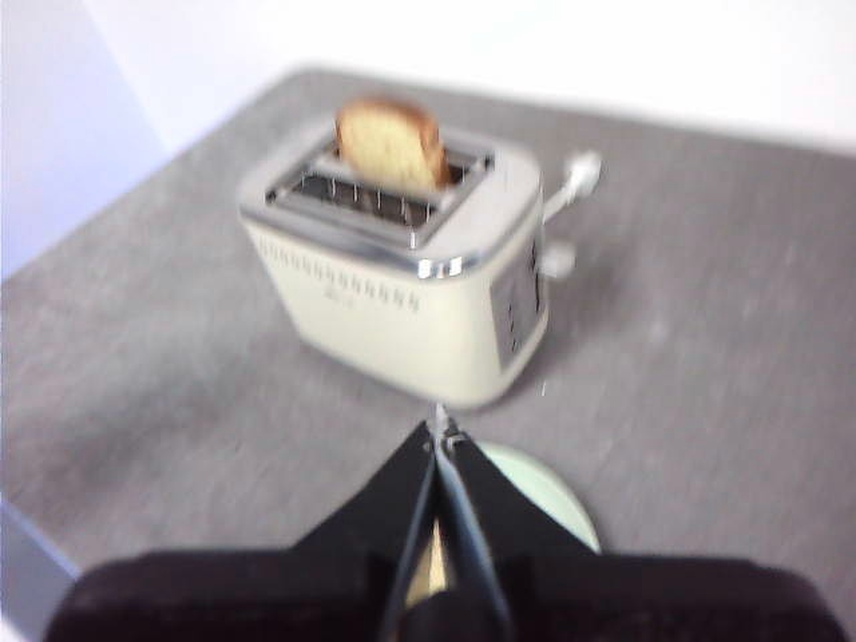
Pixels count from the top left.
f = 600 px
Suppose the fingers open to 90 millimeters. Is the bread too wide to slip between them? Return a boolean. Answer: false
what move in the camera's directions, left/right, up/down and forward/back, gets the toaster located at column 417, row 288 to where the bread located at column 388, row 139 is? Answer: left: 26 millimeters, up: 124 millimeters, forward: 61 millimeters
